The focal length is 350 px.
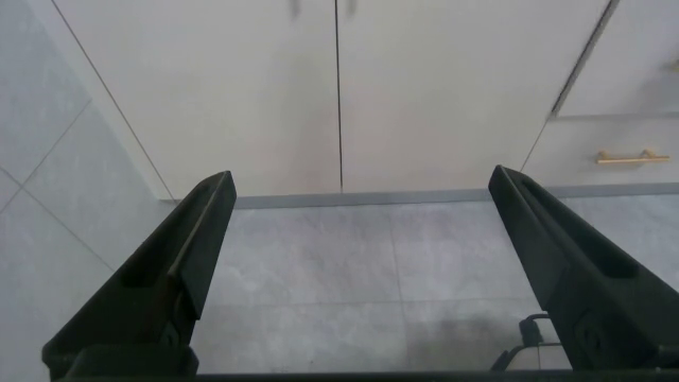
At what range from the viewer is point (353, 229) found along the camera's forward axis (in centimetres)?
92.1

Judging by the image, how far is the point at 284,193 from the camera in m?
0.812

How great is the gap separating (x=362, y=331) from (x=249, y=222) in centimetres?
41.4

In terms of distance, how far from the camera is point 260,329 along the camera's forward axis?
2.460 ft

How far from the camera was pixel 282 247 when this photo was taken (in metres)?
0.887

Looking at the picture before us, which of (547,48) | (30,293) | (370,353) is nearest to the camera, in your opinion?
(30,293)

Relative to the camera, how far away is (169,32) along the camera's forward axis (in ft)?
1.680

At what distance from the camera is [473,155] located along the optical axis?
29.52 inches

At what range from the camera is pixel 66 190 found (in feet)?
1.713

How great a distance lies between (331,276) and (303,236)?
0.140m

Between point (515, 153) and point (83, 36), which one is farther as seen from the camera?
point (515, 153)

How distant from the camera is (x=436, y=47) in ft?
1.813

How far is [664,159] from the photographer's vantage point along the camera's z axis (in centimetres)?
78.3

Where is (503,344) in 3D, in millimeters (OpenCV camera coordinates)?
(352, 319, 724)

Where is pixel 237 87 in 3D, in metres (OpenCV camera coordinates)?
(-0.175, -0.185, 0.592)

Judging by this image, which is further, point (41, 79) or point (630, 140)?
point (630, 140)

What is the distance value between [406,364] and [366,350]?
86 millimetres

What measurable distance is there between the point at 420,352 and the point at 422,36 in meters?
0.609

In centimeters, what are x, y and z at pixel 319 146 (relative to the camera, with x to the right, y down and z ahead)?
(-3.8, -9.8, 70.7)

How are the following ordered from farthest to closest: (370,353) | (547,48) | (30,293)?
(370,353)
(547,48)
(30,293)

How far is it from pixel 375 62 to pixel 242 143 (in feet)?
0.997

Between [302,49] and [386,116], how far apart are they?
0.203 m

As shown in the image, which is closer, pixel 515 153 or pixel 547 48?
pixel 547 48
